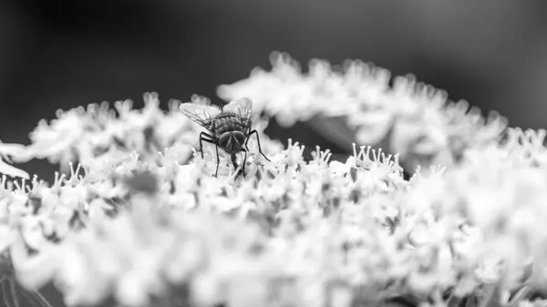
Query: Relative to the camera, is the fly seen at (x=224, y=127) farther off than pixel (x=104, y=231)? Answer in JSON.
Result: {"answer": true}
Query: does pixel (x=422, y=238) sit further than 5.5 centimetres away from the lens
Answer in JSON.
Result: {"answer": true}
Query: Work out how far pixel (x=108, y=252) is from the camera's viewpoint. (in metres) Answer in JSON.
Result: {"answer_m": 0.106}
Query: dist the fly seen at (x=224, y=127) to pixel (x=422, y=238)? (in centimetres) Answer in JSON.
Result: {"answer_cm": 3.0}
